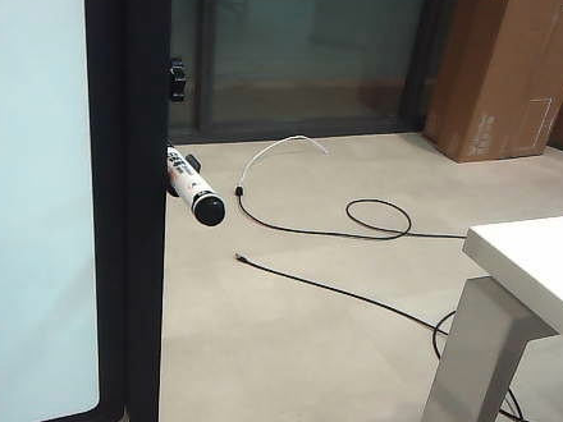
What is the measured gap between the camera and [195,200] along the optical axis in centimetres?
27.4

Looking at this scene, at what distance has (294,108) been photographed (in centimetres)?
264.8

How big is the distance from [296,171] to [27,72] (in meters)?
2.164

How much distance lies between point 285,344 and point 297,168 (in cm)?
112.1

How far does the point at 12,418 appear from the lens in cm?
34.6

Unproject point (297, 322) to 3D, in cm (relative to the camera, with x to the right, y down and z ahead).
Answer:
(4.3, 29.9, 154.1)

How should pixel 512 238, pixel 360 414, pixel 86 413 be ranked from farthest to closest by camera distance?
pixel 360 414 > pixel 512 238 > pixel 86 413

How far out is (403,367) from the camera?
1.446 metres

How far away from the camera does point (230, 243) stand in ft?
6.056

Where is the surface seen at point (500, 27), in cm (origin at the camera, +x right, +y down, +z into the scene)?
(87.6, -73.3, 240.7)

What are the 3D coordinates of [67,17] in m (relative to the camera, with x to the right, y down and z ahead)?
(-0.095, -0.086, 0.261)

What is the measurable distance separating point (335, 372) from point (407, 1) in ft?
6.080

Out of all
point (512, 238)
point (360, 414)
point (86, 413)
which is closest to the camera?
point (86, 413)

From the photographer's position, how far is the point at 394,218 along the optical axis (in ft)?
7.150

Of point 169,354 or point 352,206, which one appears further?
point 352,206

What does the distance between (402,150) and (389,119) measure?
0.202 meters

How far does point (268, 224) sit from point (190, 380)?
2.588 feet

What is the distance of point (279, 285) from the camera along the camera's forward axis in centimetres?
168.2

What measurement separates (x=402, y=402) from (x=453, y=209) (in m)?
1.147

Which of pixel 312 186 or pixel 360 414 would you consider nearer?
pixel 360 414

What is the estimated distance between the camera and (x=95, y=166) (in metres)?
0.295

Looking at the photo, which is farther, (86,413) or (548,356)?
(548,356)

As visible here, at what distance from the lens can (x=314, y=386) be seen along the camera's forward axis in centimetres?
133.9
